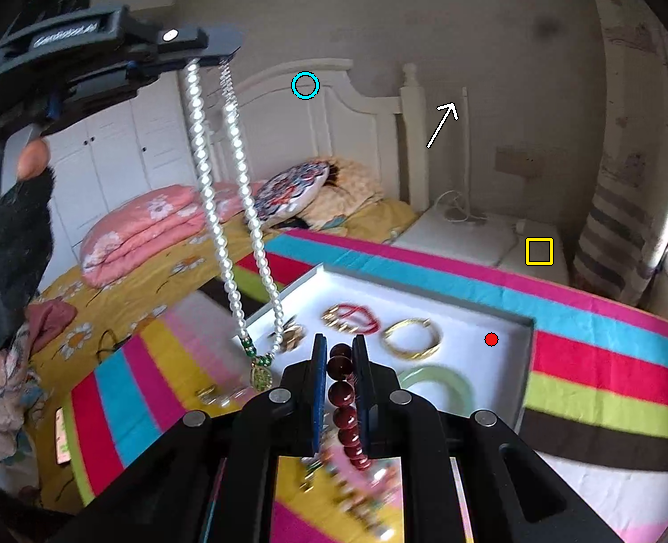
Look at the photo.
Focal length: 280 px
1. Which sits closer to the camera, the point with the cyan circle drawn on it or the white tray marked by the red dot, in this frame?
the white tray marked by the red dot
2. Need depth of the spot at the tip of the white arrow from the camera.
78.7 centimeters
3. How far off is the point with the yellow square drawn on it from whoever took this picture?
63.1 centimeters
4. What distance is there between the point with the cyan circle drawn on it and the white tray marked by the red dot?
125.1 centimeters
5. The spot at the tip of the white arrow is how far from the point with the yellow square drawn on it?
58.9 centimeters
